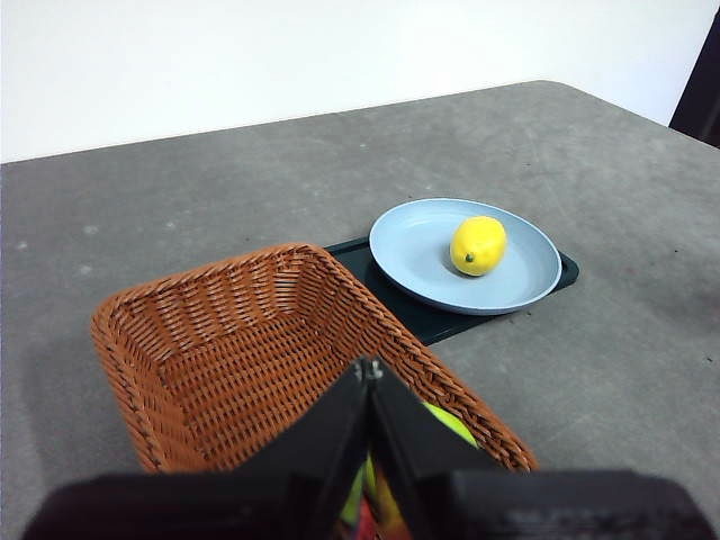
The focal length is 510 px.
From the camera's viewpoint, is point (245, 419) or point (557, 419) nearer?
point (245, 419)

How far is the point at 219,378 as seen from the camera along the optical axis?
40.0cm

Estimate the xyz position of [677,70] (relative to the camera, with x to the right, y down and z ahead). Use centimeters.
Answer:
(86.8, -56.4, 143.9)

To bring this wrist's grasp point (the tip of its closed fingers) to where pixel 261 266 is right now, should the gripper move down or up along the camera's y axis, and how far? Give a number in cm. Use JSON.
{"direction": "up", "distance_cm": 3.4}

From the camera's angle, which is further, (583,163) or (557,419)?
(583,163)

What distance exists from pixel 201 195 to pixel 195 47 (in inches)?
8.81

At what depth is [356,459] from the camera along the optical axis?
10.6 centimetres

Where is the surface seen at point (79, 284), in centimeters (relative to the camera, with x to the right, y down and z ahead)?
(-27.4, 1.3, 48.6)

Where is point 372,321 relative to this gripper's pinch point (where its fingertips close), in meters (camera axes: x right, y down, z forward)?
(0.002, 0.009, 0.272)

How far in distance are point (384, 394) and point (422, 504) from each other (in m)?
0.04

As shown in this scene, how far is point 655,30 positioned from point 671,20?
5.2 centimetres

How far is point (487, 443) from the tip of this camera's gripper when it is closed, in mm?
225

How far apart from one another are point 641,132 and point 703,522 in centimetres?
103.4

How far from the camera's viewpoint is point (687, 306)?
0.54 m

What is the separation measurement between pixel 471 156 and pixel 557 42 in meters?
0.50

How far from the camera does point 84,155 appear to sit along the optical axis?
685mm

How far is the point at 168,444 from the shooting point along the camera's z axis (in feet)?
1.01

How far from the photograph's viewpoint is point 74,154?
0.69 metres

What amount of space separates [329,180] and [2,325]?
400 millimetres

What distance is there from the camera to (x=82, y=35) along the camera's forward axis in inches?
24.40

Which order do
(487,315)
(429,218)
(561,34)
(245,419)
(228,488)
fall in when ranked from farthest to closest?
(561,34), (429,218), (487,315), (245,419), (228,488)

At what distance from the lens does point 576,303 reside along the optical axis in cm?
52.8

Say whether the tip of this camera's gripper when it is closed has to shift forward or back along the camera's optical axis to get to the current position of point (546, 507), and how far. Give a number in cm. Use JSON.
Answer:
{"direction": "back", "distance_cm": 7.1}

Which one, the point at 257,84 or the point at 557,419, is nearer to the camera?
the point at 557,419

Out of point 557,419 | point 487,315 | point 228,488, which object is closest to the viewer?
point 228,488

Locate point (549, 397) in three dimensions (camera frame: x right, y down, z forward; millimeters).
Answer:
(150, 105, 425)

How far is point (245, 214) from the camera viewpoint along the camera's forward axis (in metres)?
0.61
